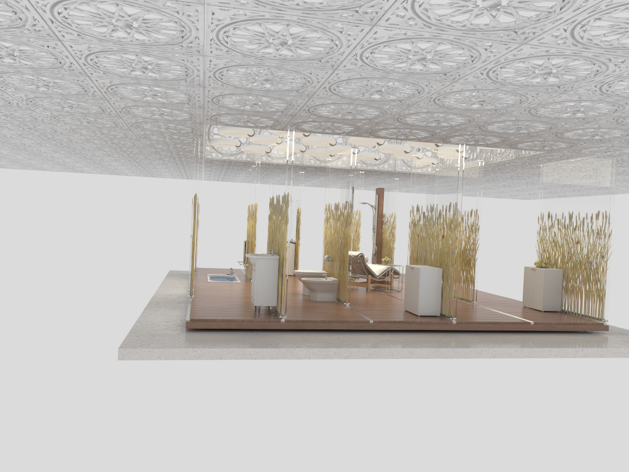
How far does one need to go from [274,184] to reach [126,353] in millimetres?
3551

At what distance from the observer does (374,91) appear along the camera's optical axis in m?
6.06

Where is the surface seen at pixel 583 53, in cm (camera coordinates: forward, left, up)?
(446, -220, 149)

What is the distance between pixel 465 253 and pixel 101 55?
7.27 m

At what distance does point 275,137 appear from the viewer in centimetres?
1127

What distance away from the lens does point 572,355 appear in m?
7.16

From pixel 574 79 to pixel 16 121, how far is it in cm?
845

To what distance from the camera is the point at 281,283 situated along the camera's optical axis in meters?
7.33

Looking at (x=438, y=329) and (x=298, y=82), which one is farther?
(x=438, y=329)

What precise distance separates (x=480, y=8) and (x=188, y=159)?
10.9m

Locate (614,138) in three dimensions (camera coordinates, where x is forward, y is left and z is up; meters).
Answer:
(8.16, -4.50, 1.46)

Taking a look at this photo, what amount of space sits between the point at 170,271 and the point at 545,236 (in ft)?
31.9

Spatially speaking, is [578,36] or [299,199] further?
[299,199]

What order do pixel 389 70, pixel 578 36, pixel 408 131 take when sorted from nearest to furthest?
pixel 578 36, pixel 389 70, pixel 408 131

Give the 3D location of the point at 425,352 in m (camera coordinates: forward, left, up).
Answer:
(6.74, -1.37, -1.44)

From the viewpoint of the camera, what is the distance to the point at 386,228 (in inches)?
573

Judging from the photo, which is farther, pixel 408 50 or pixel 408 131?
pixel 408 131

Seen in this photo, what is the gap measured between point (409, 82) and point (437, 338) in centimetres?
354

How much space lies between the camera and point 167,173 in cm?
1781

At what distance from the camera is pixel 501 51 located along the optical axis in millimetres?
4529

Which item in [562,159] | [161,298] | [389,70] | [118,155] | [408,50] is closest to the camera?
[408,50]

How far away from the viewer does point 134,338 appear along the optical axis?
6518mm

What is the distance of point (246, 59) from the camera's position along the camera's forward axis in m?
5.04
